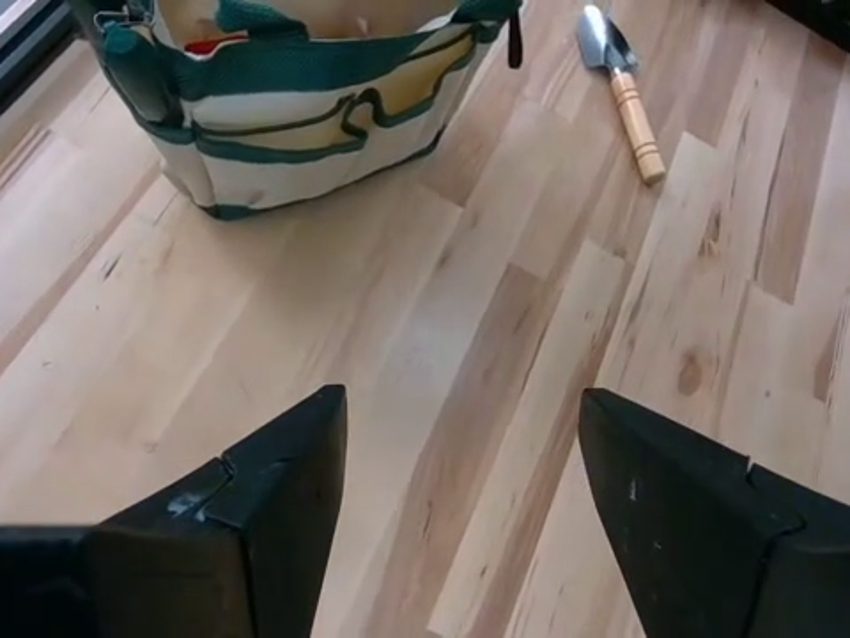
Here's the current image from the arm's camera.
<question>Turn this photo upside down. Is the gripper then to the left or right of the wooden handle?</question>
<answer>right</answer>
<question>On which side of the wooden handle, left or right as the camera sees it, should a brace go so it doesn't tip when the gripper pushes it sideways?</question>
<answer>right</answer>
